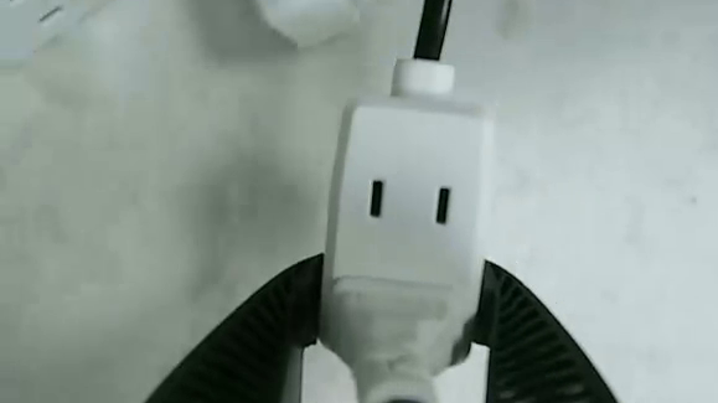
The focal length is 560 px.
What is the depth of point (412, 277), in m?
0.112
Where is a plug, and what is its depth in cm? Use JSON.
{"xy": [409, 195], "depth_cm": 11.2}
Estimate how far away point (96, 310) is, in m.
0.165
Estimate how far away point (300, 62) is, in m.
0.167
